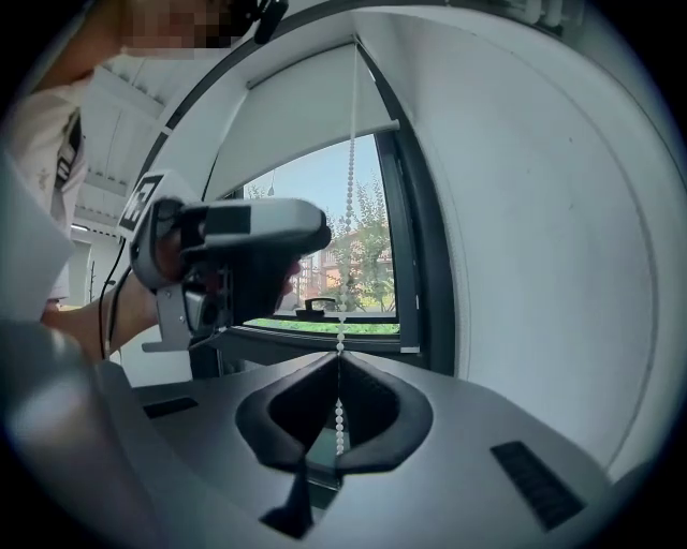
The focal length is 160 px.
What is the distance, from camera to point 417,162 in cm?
26.2

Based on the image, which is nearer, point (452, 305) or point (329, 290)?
point (452, 305)

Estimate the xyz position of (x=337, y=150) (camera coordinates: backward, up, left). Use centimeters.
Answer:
(-51.1, 43.6, 2.2)

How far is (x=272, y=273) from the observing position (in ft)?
0.454

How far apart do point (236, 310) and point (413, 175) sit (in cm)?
34.3

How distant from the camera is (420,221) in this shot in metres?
0.255

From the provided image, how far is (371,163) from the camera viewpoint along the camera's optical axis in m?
0.479

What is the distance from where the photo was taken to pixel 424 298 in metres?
0.251

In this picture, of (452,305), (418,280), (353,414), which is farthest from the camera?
(418,280)

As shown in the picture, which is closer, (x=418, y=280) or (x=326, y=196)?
(x=418, y=280)

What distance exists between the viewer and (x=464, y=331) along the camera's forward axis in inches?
7.14

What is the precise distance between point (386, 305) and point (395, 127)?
49.0 centimetres

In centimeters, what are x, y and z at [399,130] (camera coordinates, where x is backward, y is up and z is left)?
(-28.7, 31.6, -12.7)

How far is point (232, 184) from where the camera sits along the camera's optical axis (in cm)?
47.9

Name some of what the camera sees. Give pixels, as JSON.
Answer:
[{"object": "roller blind", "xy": [310, 107]}, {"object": "bead chain", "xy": [350, 182]}]

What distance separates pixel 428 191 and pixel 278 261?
0.268 m

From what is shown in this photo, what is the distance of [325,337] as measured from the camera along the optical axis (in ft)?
1.040

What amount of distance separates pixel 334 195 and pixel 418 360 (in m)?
0.532
